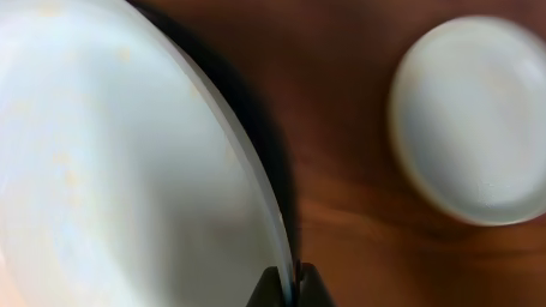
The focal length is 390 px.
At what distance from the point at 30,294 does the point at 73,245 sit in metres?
0.029

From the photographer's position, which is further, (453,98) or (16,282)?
(453,98)

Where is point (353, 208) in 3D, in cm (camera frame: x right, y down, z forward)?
(6.7, 4.5, 32.4)

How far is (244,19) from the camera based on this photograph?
1.082ft

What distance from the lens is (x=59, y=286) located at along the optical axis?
4.89 inches

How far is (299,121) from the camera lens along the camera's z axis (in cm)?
32.6

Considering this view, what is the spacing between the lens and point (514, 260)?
34.8cm

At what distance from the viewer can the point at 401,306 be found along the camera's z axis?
0.318 metres

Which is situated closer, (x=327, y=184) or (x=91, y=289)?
(x=91, y=289)

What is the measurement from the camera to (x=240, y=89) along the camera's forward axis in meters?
0.320

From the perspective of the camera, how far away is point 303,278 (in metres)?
0.085

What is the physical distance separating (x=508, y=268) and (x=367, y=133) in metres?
0.178

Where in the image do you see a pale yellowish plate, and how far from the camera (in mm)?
[487,120], 358 mm

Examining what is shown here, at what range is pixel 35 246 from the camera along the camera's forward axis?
12.3cm

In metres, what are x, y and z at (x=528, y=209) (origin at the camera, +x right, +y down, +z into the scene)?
(0.231, 0.050, 0.345)

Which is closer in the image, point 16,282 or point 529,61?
point 16,282

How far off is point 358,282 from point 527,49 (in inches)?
10.69

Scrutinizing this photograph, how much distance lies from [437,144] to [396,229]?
8.5 cm

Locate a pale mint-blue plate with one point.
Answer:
(81, 168)
